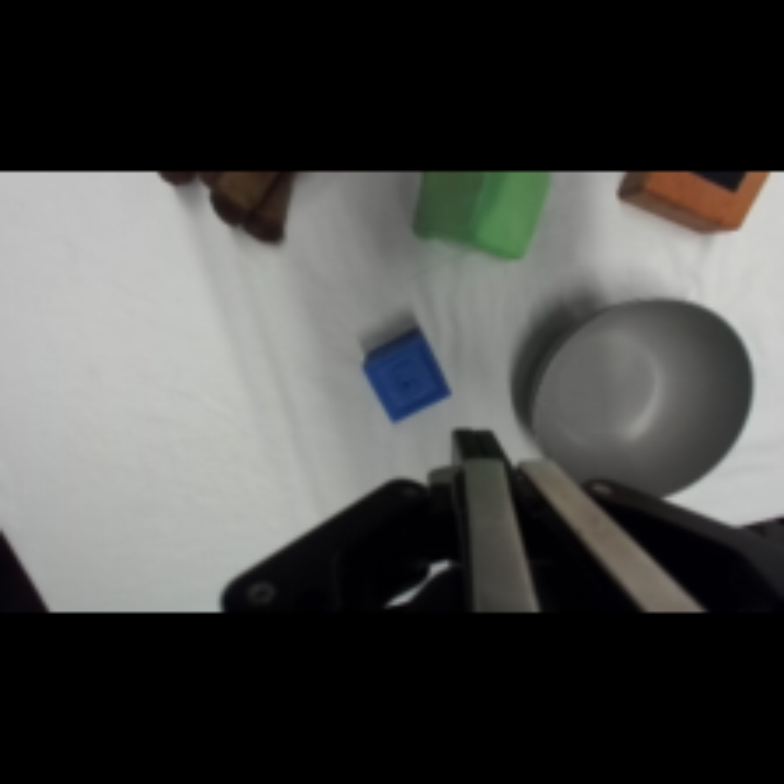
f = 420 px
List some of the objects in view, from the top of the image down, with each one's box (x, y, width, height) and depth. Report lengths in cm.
orange wooden box: [620, 172, 150, 59]; 32.9 cm
green block: [413, 172, 137, 87]; 32.3 cm
brown wooden object: [245, 172, 49, 70]; 33.9 cm
gray bowl: [532, 301, 220, 196]; 40.2 cm
blue cube: [364, 329, 88, 95]; 34.8 cm

